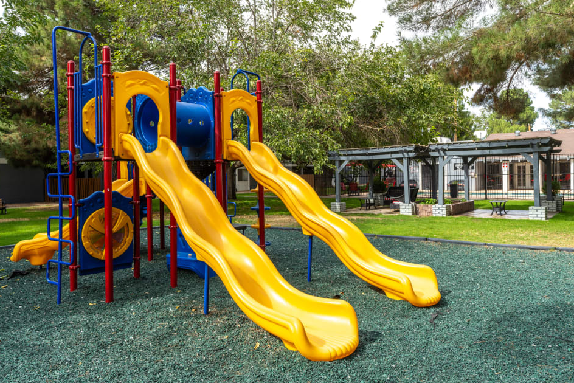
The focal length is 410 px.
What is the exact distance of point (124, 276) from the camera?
255 inches

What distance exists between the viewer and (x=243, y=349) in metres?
3.69

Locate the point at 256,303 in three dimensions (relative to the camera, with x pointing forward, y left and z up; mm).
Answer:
(3612, 264, -985)

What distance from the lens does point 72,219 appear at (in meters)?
5.39

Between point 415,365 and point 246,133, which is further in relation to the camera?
point 246,133

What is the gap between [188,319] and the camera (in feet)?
14.6

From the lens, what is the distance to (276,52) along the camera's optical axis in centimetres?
1421

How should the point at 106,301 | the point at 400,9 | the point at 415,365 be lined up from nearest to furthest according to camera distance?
the point at 415,365
the point at 106,301
the point at 400,9

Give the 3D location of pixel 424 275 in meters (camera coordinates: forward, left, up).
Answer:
(5.21, -1.75, -1.06)

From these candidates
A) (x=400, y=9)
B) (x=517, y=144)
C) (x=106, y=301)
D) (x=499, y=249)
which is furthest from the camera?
(x=517, y=144)

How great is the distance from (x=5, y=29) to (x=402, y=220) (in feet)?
47.2

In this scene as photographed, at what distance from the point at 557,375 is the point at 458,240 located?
623cm

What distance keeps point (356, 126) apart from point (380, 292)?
1283 cm

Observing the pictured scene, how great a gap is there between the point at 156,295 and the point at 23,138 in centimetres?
1740

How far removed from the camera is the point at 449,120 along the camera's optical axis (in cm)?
1995

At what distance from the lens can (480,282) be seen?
18.8 ft

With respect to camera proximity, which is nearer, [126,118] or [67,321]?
[67,321]

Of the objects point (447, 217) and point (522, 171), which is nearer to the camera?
point (447, 217)

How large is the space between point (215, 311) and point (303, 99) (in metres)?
11.1

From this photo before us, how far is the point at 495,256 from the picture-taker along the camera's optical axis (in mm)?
7417

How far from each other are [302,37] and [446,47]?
238 inches

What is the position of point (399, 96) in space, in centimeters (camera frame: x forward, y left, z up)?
(1613, -446, 373)

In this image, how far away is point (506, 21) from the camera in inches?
383
